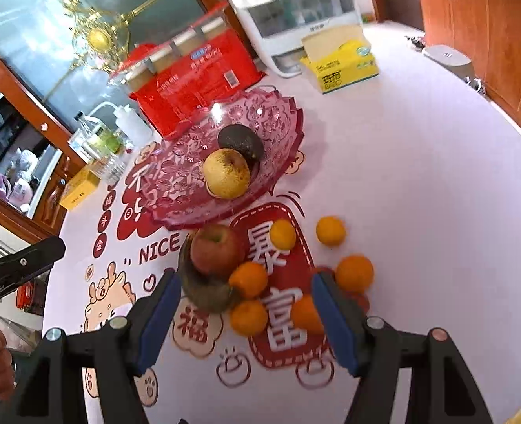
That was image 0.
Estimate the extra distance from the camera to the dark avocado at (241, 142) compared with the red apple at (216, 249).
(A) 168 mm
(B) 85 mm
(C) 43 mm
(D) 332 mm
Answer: B
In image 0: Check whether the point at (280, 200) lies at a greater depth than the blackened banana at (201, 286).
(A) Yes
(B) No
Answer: A
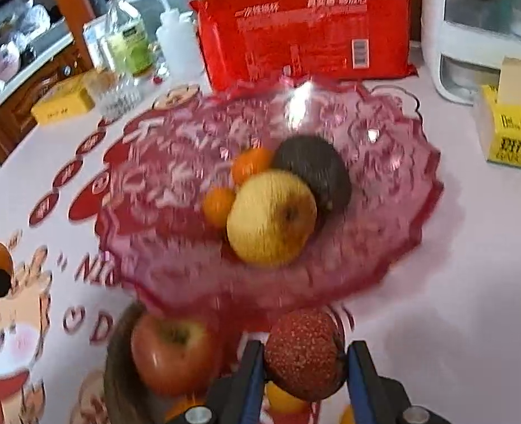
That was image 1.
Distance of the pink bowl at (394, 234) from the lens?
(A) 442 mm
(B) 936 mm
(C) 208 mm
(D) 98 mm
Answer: C
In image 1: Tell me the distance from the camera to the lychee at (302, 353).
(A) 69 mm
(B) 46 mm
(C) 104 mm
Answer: C
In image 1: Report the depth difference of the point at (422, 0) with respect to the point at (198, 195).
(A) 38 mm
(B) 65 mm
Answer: B
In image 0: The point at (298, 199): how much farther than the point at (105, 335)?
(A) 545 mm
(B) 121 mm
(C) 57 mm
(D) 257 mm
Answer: D
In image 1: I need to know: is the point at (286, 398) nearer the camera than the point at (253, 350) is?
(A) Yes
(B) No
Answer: B
